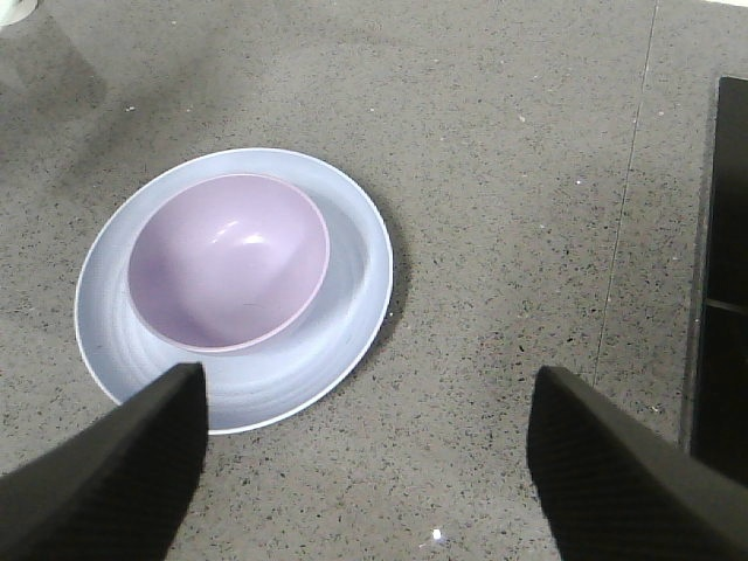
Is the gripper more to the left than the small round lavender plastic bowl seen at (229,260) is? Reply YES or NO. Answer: NO.
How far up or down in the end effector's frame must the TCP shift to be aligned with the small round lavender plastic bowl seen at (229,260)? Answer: 8.0 cm down.
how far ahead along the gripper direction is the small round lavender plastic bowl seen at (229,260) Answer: ~29.4 cm.
